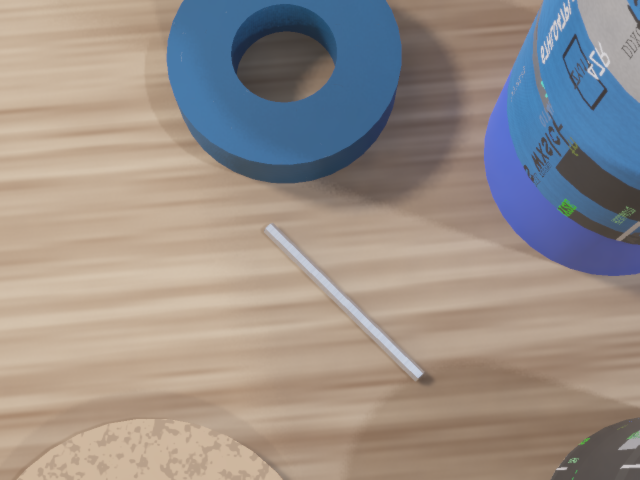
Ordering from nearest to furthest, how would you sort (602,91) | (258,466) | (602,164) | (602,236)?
(602,91) → (602,164) → (602,236) → (258,466)

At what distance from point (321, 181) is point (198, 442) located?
87 mm

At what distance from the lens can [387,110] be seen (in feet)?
0.968

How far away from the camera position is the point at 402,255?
29.9cm

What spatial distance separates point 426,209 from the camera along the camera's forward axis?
303 millimetres

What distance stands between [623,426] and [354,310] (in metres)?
0.082

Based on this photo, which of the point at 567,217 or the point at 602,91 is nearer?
the point at 602,91

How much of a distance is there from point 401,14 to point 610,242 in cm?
10.6

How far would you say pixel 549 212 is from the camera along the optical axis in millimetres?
268

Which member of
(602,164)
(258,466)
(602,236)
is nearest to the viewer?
(602,164)

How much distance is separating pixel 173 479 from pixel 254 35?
0.455ft

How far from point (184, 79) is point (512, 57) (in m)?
0.105

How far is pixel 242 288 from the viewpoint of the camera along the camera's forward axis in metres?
0.297

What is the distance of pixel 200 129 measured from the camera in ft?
0.948

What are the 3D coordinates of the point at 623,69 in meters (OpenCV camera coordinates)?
(0.058, -0.032, 0.187)

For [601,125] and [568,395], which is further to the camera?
[568,395]

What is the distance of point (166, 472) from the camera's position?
0.920 ft

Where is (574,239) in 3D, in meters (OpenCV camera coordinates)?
(0.071, 0.000, 0.272)

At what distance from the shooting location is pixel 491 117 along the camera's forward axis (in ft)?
0.990

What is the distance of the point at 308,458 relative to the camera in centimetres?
28.5

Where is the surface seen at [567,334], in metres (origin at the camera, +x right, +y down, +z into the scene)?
(0.074, 0.028, 0.294)

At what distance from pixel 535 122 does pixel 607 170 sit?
0.086ft
